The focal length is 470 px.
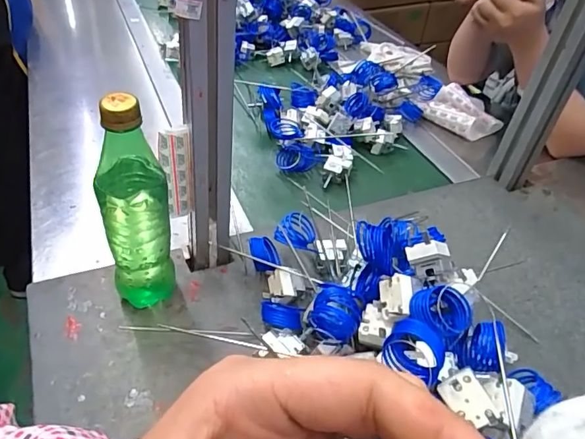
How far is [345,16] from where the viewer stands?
1.064 m

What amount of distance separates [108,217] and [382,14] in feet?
6.188

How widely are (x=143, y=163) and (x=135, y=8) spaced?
85.0 cm

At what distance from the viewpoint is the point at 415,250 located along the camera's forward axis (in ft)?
1.410

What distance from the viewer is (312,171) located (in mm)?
716

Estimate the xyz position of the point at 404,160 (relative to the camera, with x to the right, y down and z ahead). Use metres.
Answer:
(0.190, -0.102, 0.803)

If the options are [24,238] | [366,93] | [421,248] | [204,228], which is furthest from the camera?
[24,238]

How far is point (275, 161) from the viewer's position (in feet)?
2.414

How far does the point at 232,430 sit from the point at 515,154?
687mm

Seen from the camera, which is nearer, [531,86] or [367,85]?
[531,86]

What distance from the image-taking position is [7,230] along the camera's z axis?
120.7 cm

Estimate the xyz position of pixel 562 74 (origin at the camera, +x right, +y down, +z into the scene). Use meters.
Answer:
(0.352, -0.190, 0.619)

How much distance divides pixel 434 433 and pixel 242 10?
0.953 meters

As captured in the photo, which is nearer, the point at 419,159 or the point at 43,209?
the point at 43,209

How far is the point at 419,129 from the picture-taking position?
0.830 meters

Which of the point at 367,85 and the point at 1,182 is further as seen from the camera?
the point at 1,182

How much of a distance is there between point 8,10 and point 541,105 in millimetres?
953

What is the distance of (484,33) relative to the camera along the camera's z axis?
2.418 ft

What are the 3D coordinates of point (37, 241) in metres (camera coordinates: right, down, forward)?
(-0.312, 0.026, 0.564)

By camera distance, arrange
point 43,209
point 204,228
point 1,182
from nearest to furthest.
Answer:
1. point 204,228
2. point 43,209
3. point 1,182

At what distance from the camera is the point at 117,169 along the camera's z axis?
0.412m

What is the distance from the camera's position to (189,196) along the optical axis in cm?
49.4

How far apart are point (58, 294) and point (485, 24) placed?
0.696 meters
